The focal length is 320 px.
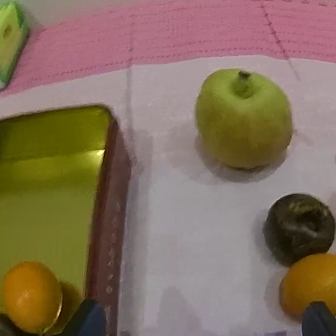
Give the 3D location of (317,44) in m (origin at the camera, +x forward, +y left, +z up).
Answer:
(0.306, -0.158, 0.144)

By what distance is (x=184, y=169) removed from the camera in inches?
8.66

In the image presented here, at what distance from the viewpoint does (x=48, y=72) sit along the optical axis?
32.6cm

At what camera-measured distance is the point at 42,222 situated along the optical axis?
0.209 metres

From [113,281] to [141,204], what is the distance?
0.059 m

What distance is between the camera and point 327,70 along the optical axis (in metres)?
0.275

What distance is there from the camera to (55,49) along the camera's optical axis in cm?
35.5

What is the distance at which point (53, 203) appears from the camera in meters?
0.217

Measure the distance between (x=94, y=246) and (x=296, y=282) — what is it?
0.101 metres

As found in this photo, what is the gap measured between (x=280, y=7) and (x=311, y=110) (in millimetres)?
193

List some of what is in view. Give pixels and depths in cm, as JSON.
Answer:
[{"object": "dark round fruit", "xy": [299, 228], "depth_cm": 16.0}, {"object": "green pear", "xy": [243, 121], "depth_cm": 17.5}]

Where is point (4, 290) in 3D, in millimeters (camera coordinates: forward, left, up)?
(150, 93, -63)

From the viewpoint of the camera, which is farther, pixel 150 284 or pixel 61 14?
pixel 61 14

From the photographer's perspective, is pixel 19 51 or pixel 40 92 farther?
pixel 19 51

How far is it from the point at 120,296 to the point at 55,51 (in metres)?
0.301

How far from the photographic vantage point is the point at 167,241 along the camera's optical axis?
189mm

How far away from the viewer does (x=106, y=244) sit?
6.33 inches
